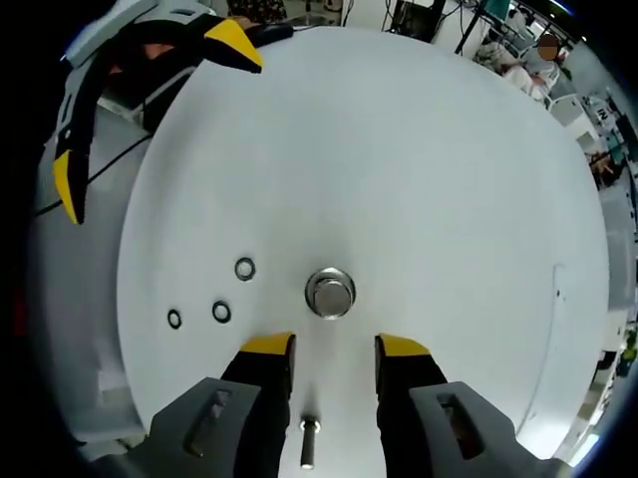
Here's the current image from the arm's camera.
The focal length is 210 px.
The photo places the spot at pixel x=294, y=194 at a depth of 7 in.
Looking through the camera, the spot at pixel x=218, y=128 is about 7 in away.
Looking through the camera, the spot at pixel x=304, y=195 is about 7 in away.
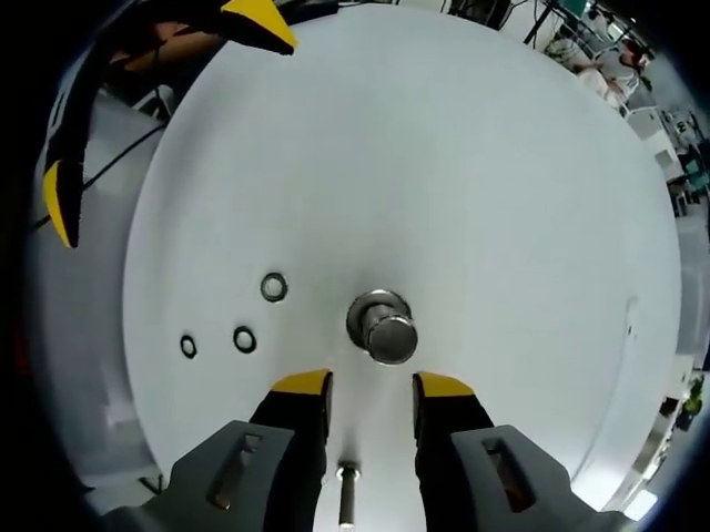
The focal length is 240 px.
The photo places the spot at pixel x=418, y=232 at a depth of 6 in.
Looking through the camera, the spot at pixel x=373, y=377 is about 5 in away.
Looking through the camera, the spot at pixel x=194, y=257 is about 6 in away.
